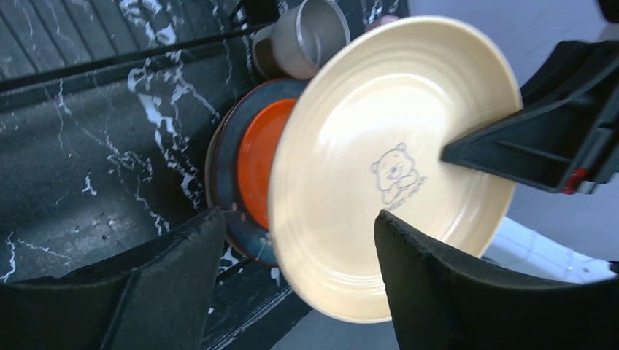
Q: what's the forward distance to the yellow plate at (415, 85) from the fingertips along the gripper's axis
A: Around 9.5 centimetres
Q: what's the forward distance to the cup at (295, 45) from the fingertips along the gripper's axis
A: Around 20.7 centimetres
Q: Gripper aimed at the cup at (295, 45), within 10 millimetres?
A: No
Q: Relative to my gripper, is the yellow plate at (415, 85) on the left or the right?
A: Right
